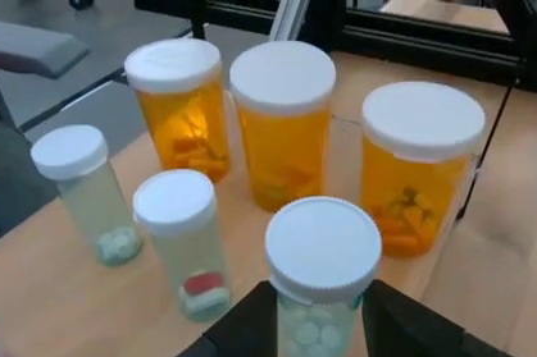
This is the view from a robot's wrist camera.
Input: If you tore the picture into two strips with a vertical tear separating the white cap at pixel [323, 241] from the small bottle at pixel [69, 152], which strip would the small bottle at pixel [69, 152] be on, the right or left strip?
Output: left
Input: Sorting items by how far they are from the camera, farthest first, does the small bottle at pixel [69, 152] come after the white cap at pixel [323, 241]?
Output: no
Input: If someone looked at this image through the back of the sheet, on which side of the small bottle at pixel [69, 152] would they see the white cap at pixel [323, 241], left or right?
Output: left
